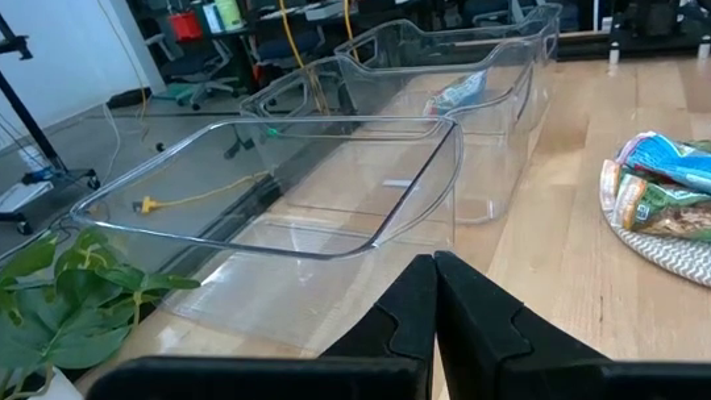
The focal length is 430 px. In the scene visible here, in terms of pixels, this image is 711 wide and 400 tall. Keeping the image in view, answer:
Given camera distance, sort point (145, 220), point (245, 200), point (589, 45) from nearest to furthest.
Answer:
point (145, 220)
point (245, 200)
point (589, 45)

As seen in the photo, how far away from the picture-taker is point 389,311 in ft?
0.237

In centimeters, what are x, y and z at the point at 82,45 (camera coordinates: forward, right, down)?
(412.9, -255.0, -145.0)

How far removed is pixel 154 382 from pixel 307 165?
1.315 feet

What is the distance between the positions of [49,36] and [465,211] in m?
4.753

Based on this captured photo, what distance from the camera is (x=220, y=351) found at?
308mm

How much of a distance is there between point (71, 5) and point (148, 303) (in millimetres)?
4733

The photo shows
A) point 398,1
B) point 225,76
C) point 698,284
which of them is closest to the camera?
point 698,284

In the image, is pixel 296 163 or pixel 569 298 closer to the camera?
pixel 569 298

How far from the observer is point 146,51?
181.02 inches

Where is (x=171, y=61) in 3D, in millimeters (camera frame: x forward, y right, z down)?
(4809, -2014, -1531)

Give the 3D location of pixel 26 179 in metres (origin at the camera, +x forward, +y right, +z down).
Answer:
(3.097, -2.280, -0.142)

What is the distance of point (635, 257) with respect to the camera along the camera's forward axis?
279 mm

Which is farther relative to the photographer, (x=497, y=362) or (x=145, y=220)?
(x=145, y=220)

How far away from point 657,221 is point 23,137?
15.593 feet

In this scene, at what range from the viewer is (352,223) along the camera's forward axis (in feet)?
1.316

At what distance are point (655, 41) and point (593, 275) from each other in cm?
47.7

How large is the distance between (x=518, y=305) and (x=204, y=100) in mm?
4929

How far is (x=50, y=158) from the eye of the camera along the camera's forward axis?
326.6 centimetres

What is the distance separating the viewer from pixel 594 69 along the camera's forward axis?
1.932 ft

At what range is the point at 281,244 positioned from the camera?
1.307ft

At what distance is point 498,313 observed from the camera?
70 mm
